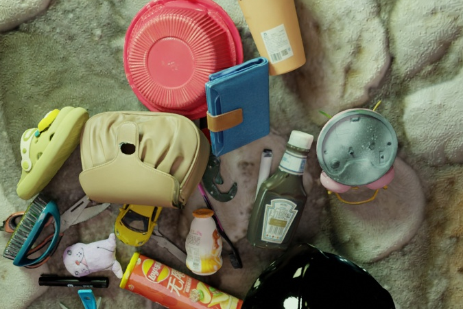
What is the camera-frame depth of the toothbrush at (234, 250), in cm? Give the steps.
Edge pixels: (201, 181), (239, 268)
Real size across the line of sight ~ 16.2 cm
Size in pixels = sqrt((239 - 201)**2 + (268 - 181)**2) = 95 px
Focal length ~ 630 px
Distance from the camera = focal length * real size / size in pixels = 630 * 16.2 / 95 = 107.4 cm
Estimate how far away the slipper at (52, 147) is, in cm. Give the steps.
Edge pixels: (83, 108), (18, 196)
Real size across the line of sight ~ 17.9 cm
Size in pixels = sqrt((83 - 18)**2 + (196 - 108)**2) = 109 px
Distance from the camera = focal length * real size / size in pixels = 630 * 17.9 / 109 = 103.5 cm
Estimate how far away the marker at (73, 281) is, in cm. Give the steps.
Edge pixels: (38, 279), (109, 282)
Real size across the line of sight ~ 13.1 cm
Size in pixels = sqrt((109 - 38)**2 + (282 - 279)**2) = 71 px
Distance from the camera = focal length * real size / size in pixels = 630 * 13.1 / 71 = 116.2 cm
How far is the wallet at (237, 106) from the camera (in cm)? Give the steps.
Edge pixels: (265, 58), (215, 155)
Real size across the line of sight ~ 16.3 cm
Size in pixels = sqrt((265 - 215)**2 + (155 - 58)**2) = 109 px
Distance from the camera = focal length * real size / size in pixels = 630 * 16.3 / 109 = 94.2 cm
